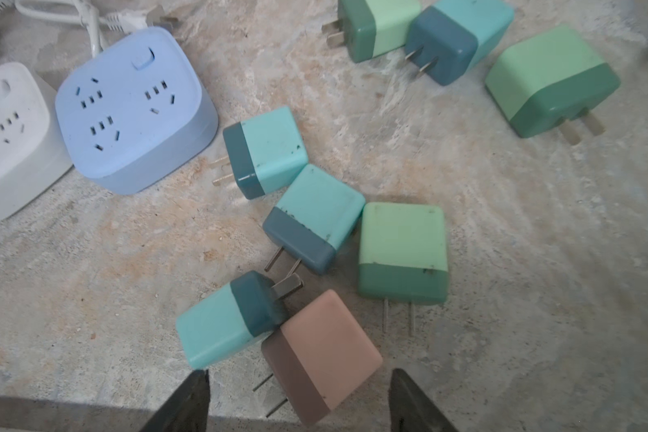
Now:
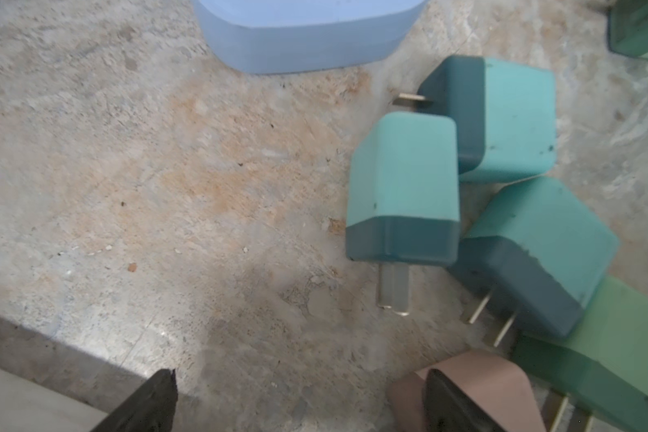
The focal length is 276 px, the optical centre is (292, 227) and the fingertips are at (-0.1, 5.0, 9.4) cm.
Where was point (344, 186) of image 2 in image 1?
[208, 228]
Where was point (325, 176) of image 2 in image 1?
[194, 228]
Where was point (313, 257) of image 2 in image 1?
[199, 281]
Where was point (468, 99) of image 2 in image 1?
[237, 147]
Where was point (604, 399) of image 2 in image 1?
[395, 286]
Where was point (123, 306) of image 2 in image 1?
[92, 363]
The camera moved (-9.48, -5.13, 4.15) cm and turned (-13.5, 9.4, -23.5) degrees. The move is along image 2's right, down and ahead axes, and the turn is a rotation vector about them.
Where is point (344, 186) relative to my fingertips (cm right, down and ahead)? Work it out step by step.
Match in image 1: (208, 228)
Lens distortion: small
Without the rotation = (208, 228) rotated by (13.5, -9.4, 23.5) degrees = (173, 113)
Parallax in x = 173 - 344 = -171 px
Pixels from centre = 173 - 292 = -119 px
Depth = (focal length * move right - pixels from centre * move ahead) / parallax = (276 * (-9.48) - (-119) * 4.15) / (-171) = (-2616.48 - (-493.85)) / (-171) = -2122.63 / (-171) = 12.4 cm
Right of the camera ≈ 2.4 cm
Down from the camera ≈ -1.7 cm
From the fingertips = (right, down, depth) - fingertips = (2.4, -1.7, 12.4) - (-0.1, 5.0, 9.4) = (2.5, -6.7, 3.0) cm
Between the fingers? no
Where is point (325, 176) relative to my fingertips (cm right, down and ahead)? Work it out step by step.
Match in image 1: (194, 228)
Lens distortion: small
Without the rotation = (194, 228) rotated by (13.5, -9.4, 23.5) degrees = (157, 106)
Parallax in x = 157 - 325 = -168 px
Pixels from centre = 157 - 292 = -135 px
Depth = (focal length * move right - pixels from centre * move ahead) / parallax = (276 * (-9.48) - (-135) * 4.15) / (-168) = (-2616.48 - (-560.25)) / (-168) = -2056.23 / (-168) = 12.2 cm
Right of the camera ≈ 1.5 cm
Down from the camera ≈ -2.1 cm
From the fingertips = (right, down, depth) - fingertips = (1.5, -2.1, 12.2) - (-0.1, 5.0, 9.4) = (1.6, -7.1, 2.8) cm
Between the fingers? no
